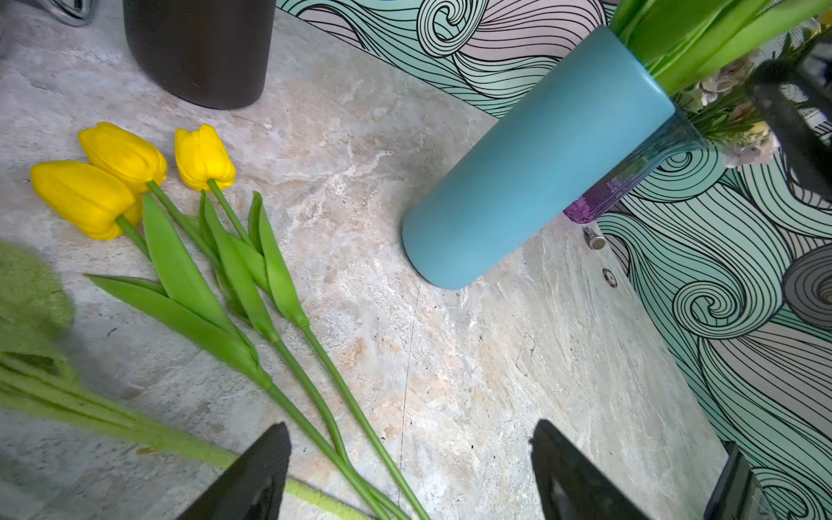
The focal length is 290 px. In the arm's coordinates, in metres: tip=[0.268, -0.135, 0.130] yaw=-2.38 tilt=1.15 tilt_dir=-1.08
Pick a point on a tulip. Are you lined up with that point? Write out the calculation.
Tulip: pixel (119, 152)
Where the gripper would land if lowered vertically: (306, 455)
Gap right in the picture ≈ -0.152 m
Gap up in the picture ≈ 0.144 m
Picture right, in the arm's axes = (cos(yaw), sin(yaw)) = (cos(-2.38), sin(-2.38)) = (-0.724, -0.690)
Picture up, in the arm's axes = (-sin(yaw), cos(yaw)) = (0.690, -0.724)
Move = gap right × picture right + gap up × picture up = -0.152 × (-0.724, -0.690) + 0.144 × (0.690, -0.724) = (0.209, 0.001) m
Target = tip + move = (0.268, -0.135) + (0.209, 0.001) = (0.477, -0.134) m
Distance to move = √(0.209² + 0.001²) = 0.209 m
Lined up (within 0.02 m)? 0.209 ≥ 0.02, so no
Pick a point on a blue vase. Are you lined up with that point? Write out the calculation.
Blue vase: pixel (596, 107)
Where the gripper would land if lowered vertically: (306, 455)
Gap right in the picture ≈ 0.092 m
Gap up in the picture ≈ 0.163 m
Picture right, in the arm's axes = (cos(yaw), sin(yaw)) = (cos(-2.38), sin(-2.38)) = (-0.724, -0.690)
Picture up, in the arm's axes = (-sin(yaw), cos(yaw)) = (0.690, -0.724)
Move = gap right × picture right + gap up × picture up = 0.092 × (-0.724, -0.690) + 0.163 × (0.690, -0.724) = (0.046, -0.181) m
Target = tip + move = (0.268, -0.135) + (0.046, -0.181) = (0.314, -0.316) m
Distance to move = √(0.046² + (-0.181)²) = 0.187 m
Lined up (within 0.02 m)? 0.187 ≥ 0.02, so no
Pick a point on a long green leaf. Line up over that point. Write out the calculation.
Long green leaf: pixel (180, 277)
Where the gripper would land if lowered vertically: (306, 455)
Gap right in the picture ≈ -0.098 m
Gap up in the picture ≈ 0.081 m
Picture right, in the arm's axes = (cos(yaw), sin(yaw)) = (cos(-2.38), sin(-2.38)) = (-0.724, -0.690)
Picture up, in the arm's axes = (-sin(yaw), cos(yaw)) = (0.690, -0.724)
Move = gap right × picture right + gap up × picture up = -0.098 × (-0.724, -0.690) + 0.081 × (0.690, -0.724) = (0.127, 0.009) m
Target = tip + move = (0.268, -0.135) + (0.127, 0.009) = (0.395, -0.126) m
Distance to move = √(0.127² + 0.009²) = 0.127 m
Lined up before the move (within 0.02 m)? 0.127 ≥ 0.02, so no
